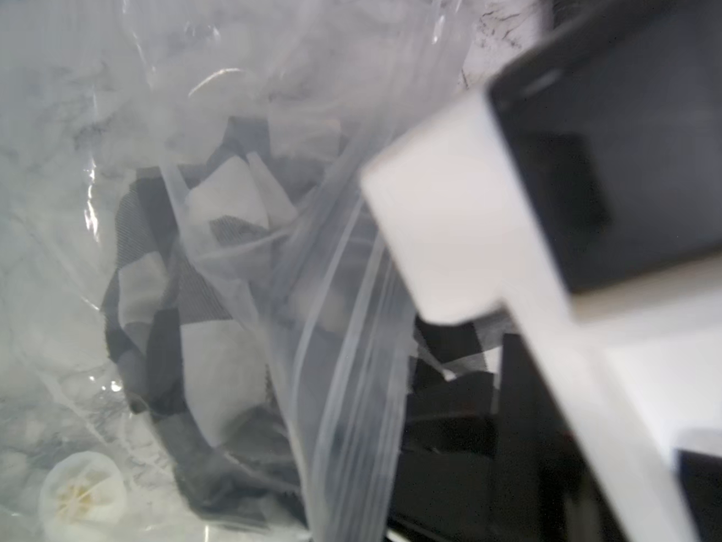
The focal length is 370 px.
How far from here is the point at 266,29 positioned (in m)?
0.27

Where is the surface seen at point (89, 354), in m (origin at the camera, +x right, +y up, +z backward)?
(-0.181, -0.053, -0.231)

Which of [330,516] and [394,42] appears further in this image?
[394,42]

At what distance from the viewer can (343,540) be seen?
0.07 m

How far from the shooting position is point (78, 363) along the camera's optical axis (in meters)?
0.23

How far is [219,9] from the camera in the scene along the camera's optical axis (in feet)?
0.88

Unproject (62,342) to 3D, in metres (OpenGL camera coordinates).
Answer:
(-0.198, -0.045, -0.229)

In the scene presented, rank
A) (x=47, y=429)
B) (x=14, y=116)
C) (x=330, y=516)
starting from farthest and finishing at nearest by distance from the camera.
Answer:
(x=14, y=116), (x=47, y=429), (x=330, y=516)

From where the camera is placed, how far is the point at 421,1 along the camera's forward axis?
0.940 feet

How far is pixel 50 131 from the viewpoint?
0.25m

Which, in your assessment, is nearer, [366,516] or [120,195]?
[366,516]

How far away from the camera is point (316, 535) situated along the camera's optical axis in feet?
0.22

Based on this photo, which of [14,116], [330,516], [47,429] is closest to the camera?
[330,516]

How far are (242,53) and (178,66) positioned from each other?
1.81 inches

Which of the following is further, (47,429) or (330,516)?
(47,429)

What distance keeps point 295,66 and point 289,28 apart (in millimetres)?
26

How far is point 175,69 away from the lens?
0.860ft

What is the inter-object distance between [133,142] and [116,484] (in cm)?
21.6

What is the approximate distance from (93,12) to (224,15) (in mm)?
91

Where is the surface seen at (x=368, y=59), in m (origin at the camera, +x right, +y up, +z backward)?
(0.004, 0.140, -0.275)

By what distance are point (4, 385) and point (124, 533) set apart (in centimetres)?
12.0

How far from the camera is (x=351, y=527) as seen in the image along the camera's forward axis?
0.07 meters

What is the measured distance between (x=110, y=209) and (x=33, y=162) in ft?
0.20
